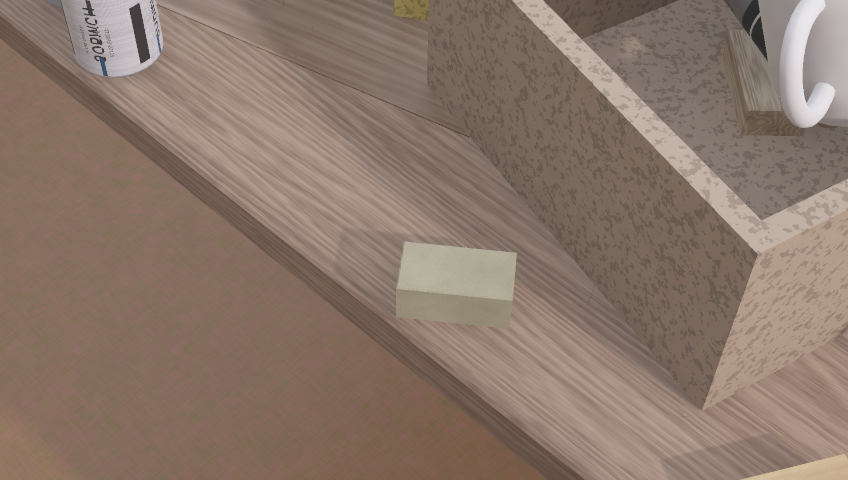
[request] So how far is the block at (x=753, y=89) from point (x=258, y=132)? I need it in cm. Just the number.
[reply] 28
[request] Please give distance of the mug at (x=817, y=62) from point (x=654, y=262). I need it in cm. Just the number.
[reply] 12
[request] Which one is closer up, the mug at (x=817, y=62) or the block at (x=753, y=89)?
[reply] mug
